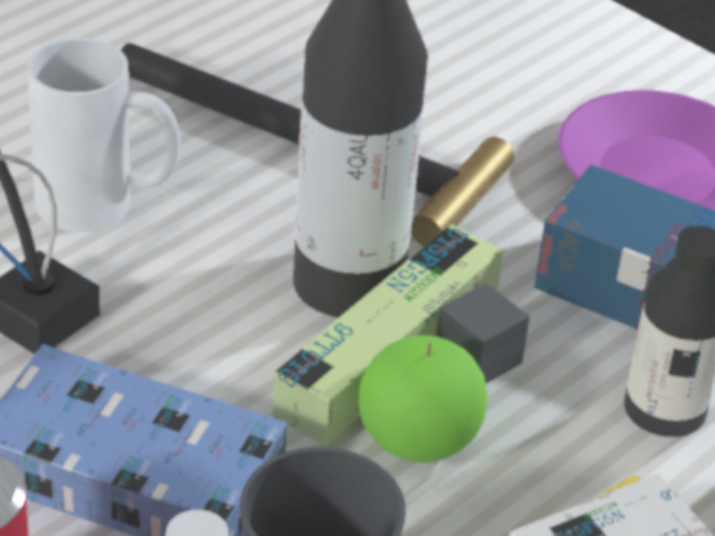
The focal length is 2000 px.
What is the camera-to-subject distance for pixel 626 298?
1.318 metres

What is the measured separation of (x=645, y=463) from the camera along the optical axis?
4.049ft

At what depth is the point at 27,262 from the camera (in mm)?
1268

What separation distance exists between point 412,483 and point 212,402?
0.131 meters

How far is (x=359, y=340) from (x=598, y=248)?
17.8 centimetres

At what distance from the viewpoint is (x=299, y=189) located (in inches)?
50.56

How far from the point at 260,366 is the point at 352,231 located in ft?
0.345

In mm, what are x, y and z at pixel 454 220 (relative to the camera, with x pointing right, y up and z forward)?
(67, 33, 1378)

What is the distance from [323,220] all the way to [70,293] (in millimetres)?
168

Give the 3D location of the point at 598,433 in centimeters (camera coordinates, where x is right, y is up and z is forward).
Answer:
(15.1, -10.4, 125.1)

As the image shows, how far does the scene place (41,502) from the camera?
1174 mm

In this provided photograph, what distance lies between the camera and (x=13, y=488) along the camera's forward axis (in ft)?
3.347

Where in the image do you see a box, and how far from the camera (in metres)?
(126,446), 1.163 metres

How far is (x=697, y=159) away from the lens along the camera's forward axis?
1472 mm

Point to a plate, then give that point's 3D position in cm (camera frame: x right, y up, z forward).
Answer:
(667, 145), at (23.0, 9.1, 148.3)

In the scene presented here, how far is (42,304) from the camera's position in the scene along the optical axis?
1.268 meters
